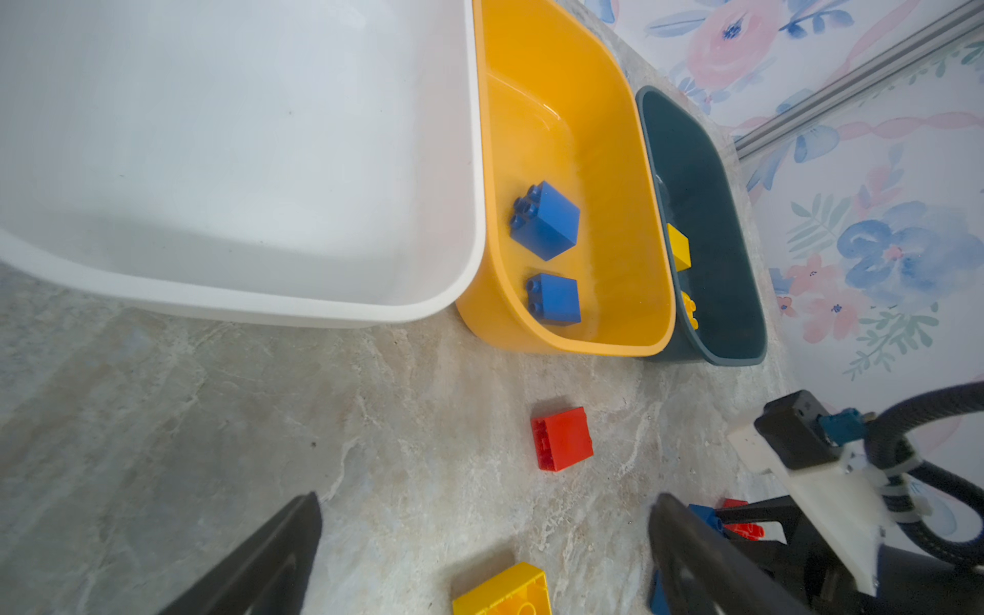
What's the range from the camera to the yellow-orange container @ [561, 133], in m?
0.327

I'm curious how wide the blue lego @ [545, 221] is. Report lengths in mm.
52

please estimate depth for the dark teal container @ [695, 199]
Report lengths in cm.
39.6

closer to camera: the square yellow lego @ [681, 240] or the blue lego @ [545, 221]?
blue lego

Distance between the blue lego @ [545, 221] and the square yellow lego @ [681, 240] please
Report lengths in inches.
7.7

